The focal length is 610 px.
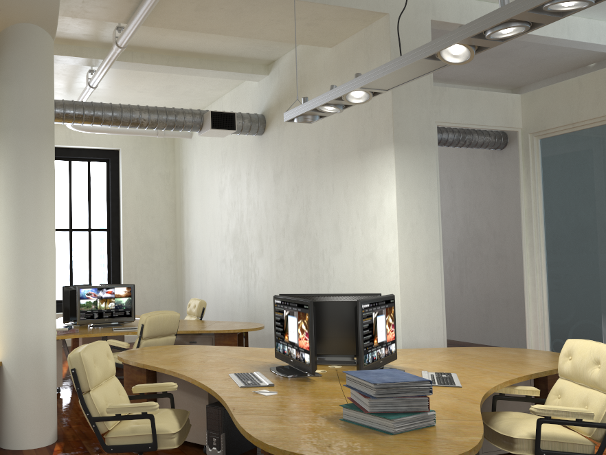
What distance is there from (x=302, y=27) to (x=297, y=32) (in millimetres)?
144

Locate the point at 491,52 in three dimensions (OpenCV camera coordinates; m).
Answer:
(2.58, -2.45, 9.26)

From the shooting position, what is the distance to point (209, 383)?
4080 mm

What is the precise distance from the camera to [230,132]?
8.64 m

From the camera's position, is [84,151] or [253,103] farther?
[84,151]

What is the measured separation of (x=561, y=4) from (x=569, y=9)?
0.14 m

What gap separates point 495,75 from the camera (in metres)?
10.5

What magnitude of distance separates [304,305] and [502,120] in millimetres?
4174

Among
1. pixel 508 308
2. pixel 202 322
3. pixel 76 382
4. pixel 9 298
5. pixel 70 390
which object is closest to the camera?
pixel 76 382

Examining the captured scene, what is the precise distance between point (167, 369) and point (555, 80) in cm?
859

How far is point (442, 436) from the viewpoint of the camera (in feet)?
9.73

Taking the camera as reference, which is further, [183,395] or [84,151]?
[84,151]

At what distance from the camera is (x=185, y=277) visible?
12038 millimetres

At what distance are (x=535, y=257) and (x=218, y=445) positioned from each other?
437 cm

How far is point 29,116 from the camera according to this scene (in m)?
5.00

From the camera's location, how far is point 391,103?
6.67m

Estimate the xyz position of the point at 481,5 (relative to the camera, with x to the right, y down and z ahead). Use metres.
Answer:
(1.94, -2.48, 7.38)

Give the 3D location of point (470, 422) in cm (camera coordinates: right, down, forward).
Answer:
(81, 97, 325)

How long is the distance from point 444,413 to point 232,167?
23.6 feet

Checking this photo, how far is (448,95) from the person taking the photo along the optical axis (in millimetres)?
7051

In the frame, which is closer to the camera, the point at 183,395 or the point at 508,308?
the point at 183,395

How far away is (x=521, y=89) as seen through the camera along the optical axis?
36.9 feet

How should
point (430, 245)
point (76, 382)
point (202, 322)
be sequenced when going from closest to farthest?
point (76, 382) → point (430, 245) → point (202, 322)
